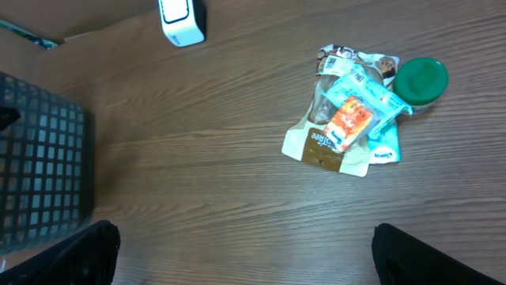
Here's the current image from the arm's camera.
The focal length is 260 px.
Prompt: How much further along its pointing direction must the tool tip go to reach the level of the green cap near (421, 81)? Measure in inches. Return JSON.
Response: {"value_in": 11.5}

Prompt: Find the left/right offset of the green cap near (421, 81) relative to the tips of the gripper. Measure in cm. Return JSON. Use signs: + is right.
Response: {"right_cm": 23.9}

